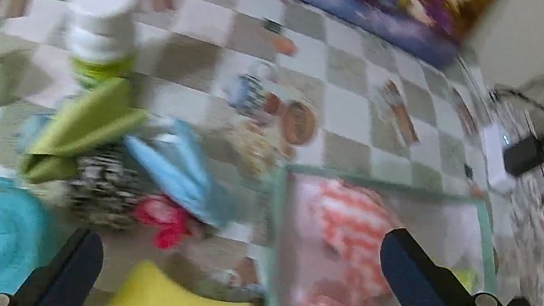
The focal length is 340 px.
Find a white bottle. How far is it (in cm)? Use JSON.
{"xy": [102, 34], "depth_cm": 22.0}
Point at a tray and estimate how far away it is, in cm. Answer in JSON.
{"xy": [272, 253], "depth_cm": 24.4}
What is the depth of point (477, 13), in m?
0.411
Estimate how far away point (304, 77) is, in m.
0.373
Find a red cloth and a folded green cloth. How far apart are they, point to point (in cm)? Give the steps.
Red cloth: pixel (167, 225), depth ≈ 21.8 cm
Folded green cloth: pixel (82, 138), depth ≈ 21.8 cm
Gap across the image ≈ 8.5 cm
Depth gap = 21.8 − 21.8 = 0.0 cm
Distance = √(gap across the image² + depth gap²) = √(8.5² + 0.0²) = 8.5 cm
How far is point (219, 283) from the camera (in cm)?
24.5
